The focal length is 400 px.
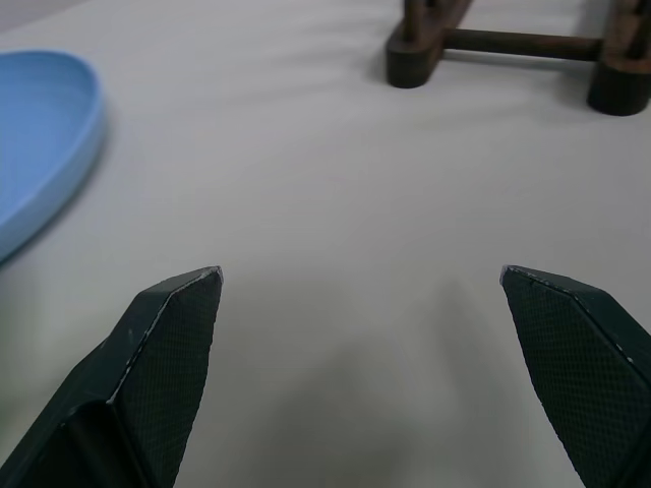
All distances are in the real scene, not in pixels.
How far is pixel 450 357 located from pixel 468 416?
1.6 cm

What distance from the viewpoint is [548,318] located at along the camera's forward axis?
3.21 inches

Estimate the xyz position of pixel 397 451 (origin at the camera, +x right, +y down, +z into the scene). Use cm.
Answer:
(1.7, 4.8, 9.3)

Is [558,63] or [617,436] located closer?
[617,436]

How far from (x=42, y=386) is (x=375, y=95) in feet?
0.588

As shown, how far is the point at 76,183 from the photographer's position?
6.82 inches

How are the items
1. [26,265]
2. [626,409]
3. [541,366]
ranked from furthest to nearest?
[26,265] → [541,366] → [626,409]

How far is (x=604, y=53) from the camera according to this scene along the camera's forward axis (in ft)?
0.554

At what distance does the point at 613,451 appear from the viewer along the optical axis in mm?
63

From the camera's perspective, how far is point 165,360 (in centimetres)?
6.8

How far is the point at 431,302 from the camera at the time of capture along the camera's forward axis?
0.118 metres

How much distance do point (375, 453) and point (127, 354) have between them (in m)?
0.062

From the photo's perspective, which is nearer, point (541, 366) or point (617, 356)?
point (617, 356)

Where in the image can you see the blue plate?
[41, 133]

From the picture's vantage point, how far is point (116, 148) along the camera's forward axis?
0.199 meters

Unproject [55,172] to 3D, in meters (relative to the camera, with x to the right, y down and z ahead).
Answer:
(-0.111, -0.031, 0.163)

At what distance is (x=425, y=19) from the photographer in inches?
8.21

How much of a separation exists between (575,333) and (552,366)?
1.1 centimetres
